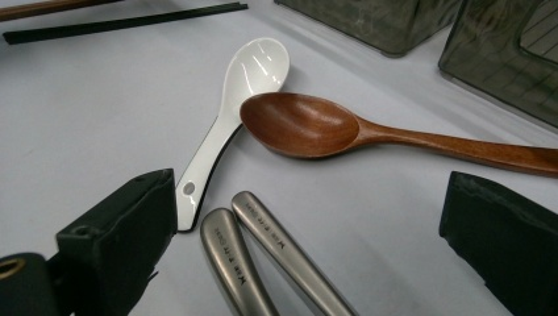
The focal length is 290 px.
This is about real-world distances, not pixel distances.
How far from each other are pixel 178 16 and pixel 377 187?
0.831 ft

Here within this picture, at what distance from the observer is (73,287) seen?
5.2 cm

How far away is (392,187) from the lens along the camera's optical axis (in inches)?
5.50

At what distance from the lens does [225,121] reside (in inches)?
6.39

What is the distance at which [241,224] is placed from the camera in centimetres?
13.7

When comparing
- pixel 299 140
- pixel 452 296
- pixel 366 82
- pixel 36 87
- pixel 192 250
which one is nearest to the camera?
pixel 452 296

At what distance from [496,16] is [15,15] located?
443mm

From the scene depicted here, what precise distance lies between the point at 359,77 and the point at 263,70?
0.213 ft

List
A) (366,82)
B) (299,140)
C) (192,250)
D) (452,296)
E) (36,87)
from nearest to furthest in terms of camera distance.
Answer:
(452,296), (192,250), (299,140), (366,82), (36,87)

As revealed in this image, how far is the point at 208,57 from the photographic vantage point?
9.02 inches

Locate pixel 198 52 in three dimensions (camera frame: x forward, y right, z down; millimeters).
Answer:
(236, -67, -88)

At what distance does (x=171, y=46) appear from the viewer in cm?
24.7

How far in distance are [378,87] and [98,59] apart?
0.235 meters

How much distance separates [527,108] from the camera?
15.3cm

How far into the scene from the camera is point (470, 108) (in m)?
0.165

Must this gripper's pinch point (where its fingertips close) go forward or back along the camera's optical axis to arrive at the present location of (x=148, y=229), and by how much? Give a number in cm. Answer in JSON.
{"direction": "back", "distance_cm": 4.6}

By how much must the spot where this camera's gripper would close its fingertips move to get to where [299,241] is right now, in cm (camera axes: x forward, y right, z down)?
(1.7, 0.1, 3.1)

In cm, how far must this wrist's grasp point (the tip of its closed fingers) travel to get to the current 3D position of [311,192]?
3.4

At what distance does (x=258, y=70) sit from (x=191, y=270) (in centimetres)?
12.2

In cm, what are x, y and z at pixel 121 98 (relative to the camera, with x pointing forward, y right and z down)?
(21.1, -11.6, -4.4)

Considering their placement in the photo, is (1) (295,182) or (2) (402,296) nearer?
(2) (402,296)

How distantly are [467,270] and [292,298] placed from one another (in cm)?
7.1

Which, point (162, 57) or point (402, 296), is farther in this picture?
point (162, 57)

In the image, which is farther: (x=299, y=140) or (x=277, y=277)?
(x=299, y=140)

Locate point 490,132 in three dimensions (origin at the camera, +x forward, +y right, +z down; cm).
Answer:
(15.3, 11.4, -1.4)

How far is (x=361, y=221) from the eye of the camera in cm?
13.1

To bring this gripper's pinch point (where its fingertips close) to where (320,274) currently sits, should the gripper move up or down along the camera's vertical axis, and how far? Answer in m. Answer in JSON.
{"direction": "down", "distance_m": 0.041}
